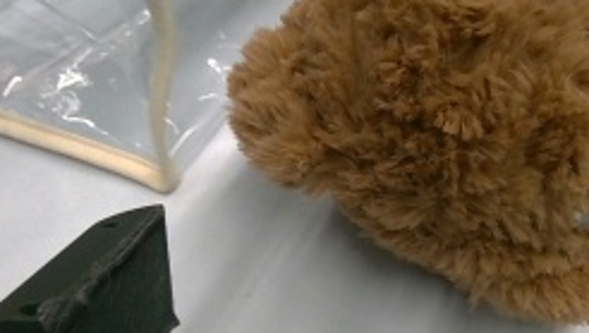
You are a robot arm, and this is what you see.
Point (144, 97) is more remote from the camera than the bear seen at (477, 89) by 17.1 centimeters.
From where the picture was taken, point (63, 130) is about 27.6 centimeters away.
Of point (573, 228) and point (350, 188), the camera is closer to point (573, 228).
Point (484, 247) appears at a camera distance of 13.9 centimeters.
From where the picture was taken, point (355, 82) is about 14.5 centimeters away.
